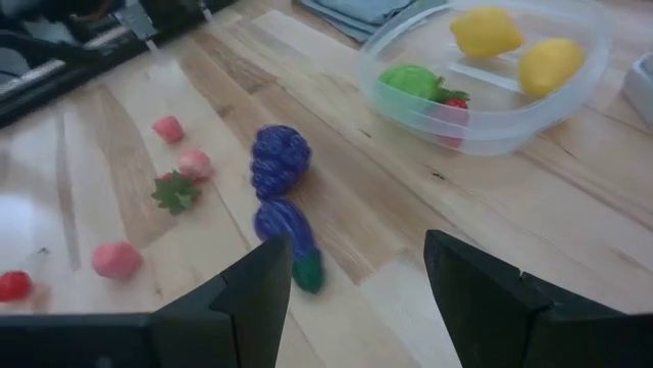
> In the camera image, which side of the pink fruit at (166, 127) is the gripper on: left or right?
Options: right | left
right
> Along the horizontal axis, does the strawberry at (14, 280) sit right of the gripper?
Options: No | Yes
No
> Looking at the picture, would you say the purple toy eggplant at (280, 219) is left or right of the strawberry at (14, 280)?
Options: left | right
right
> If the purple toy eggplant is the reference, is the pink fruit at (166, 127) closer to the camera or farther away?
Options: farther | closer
farther
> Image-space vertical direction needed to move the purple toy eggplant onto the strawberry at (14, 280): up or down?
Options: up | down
down
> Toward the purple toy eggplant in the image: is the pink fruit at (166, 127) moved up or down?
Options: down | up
down
